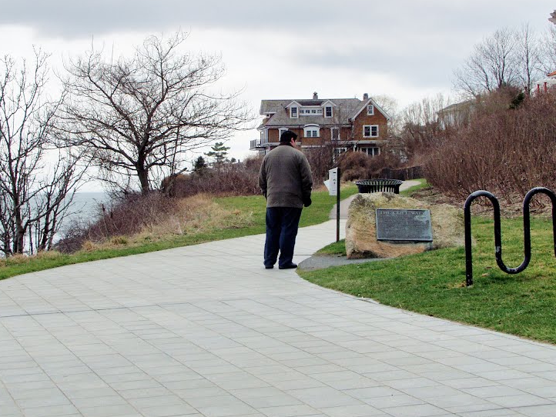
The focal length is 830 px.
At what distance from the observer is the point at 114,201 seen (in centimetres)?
3241

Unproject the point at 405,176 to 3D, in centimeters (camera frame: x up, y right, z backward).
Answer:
(196, 776, -5111)

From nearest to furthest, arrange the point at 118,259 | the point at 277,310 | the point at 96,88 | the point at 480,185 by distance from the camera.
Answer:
the point at 277,310 < the point at 118,259 < the point at 480,185 < the point at 96,88

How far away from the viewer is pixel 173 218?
2331cm

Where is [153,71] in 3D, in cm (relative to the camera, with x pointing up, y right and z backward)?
(546, -496, -3284)

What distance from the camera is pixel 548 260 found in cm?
1053

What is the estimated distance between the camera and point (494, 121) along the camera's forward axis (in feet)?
74.9

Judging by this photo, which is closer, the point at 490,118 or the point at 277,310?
the point at 277,310

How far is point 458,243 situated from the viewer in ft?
42.7

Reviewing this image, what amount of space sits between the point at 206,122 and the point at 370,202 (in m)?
20.8

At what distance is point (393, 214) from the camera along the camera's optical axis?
13073 mm

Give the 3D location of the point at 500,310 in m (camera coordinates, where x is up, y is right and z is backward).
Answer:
(-1.00, 2.18, -8.35)

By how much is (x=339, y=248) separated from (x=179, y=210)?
14.3m

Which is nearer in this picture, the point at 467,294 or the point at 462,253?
the point at 467,294

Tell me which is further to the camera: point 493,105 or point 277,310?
point 493,105

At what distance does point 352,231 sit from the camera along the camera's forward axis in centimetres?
1325

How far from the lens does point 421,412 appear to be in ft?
16.7

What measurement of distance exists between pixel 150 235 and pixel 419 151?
3897 centimetres

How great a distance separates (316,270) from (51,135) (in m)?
20.1

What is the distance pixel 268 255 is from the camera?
42.1 feet

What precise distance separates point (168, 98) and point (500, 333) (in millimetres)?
26970

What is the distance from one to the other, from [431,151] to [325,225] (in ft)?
34.6

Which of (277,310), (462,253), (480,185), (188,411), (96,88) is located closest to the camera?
(188,411)
